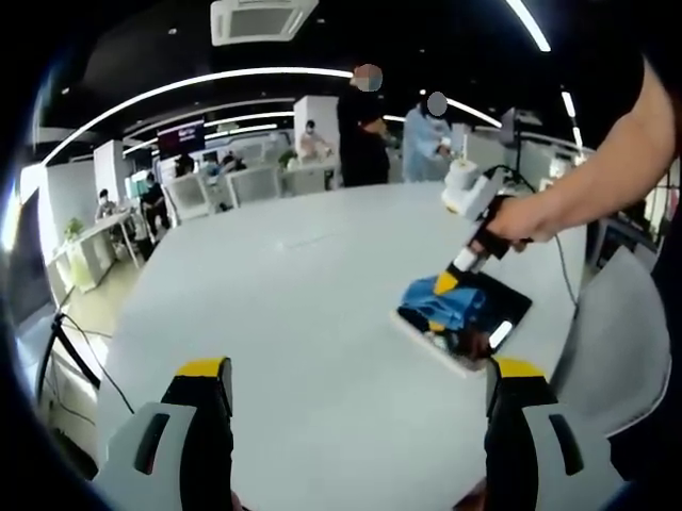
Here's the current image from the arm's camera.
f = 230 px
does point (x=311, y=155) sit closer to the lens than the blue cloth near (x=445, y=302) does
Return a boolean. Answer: false
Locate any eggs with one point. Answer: no eggs in this image
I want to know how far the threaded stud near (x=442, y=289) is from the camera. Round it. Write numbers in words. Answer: threaded stud not visible
